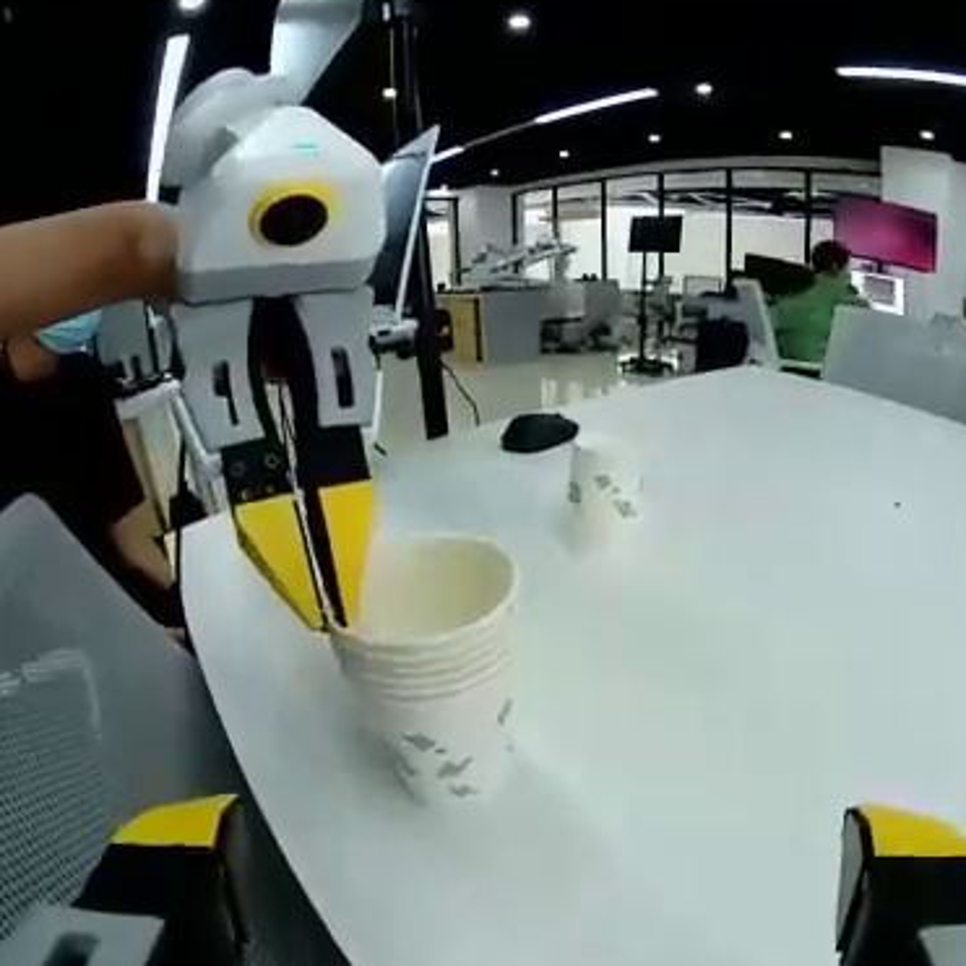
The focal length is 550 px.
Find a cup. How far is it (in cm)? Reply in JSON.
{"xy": [425, 647], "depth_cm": 16.9}
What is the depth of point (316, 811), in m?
0.223
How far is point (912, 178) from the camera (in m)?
2.991
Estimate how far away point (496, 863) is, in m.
0.204
